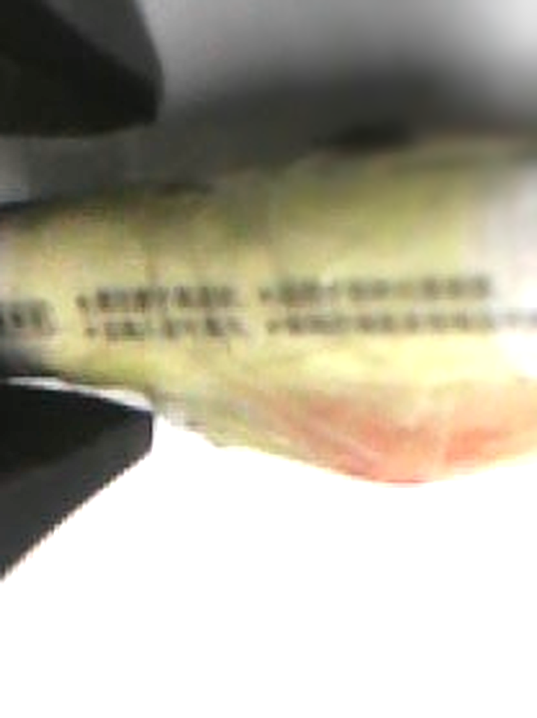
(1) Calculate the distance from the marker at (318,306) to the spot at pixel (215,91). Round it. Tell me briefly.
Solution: About 4 centimetres, straight-line.
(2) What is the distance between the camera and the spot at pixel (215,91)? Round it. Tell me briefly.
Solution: Its depth is about 12 centimetres.
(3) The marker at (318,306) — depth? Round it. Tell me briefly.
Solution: Estimated at 9 centimetres.
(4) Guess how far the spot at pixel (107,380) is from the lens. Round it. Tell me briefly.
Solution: Its depth is about 10 centimetres.
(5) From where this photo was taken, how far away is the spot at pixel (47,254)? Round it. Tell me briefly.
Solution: The depth is 10 centimetres.
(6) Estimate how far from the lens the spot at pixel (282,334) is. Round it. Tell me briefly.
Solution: About 9 centimetres.
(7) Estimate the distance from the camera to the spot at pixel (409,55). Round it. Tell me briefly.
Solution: Looks like 11 centimetres.
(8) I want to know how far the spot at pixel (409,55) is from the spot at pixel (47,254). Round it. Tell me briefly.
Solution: roughly 3 centimetres
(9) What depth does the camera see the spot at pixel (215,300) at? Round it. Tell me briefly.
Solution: Its depth is about 9 centimetres.
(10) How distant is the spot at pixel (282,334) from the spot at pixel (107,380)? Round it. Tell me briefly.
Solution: I'd say 2 centimetres.
